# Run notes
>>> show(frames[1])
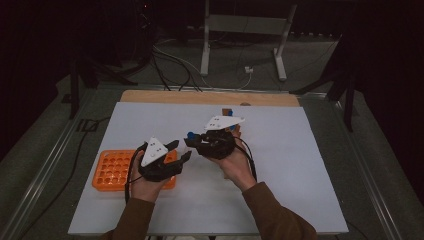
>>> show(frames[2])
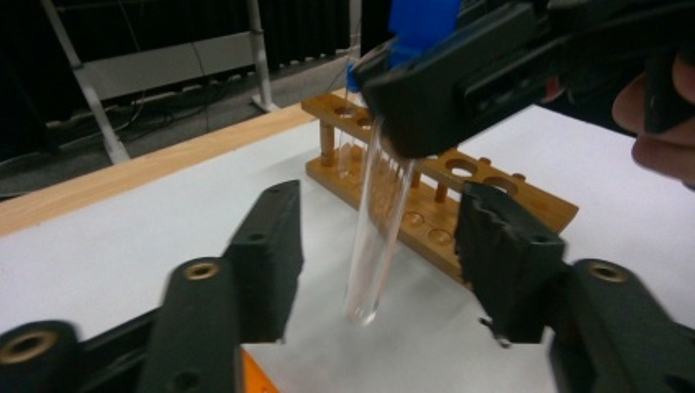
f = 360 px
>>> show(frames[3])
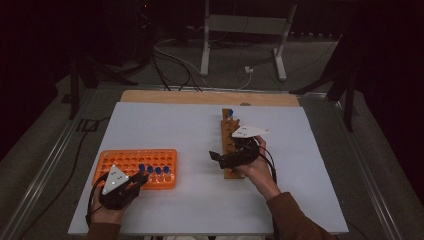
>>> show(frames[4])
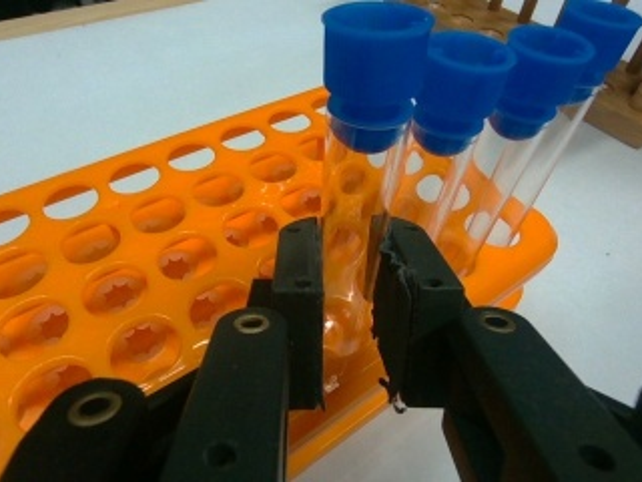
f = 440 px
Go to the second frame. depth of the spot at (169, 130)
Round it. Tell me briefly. The spot at (169, 130) sits 176 centimeters from the camera.
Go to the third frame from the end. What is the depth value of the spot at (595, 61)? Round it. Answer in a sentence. The spot at (595, 61) has a depth from the camera of 8 centimeters.
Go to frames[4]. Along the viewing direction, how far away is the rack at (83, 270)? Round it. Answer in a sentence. Relative to the camera, the rack at (83, 270) sits at a depth of 13 centimeters.
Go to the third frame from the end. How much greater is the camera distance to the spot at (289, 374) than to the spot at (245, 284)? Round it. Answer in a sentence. How much farther the spot at (289, 374) is than the spot at (245, 284) from the camera: 15 centimeters.
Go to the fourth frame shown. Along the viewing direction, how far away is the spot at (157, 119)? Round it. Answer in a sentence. The range from the camera to the spot at (157, 119) is 27 centimeters.
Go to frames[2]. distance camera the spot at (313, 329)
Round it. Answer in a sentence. The camera's distance to the spot at (313, 329) comes out to 25 centimeters.
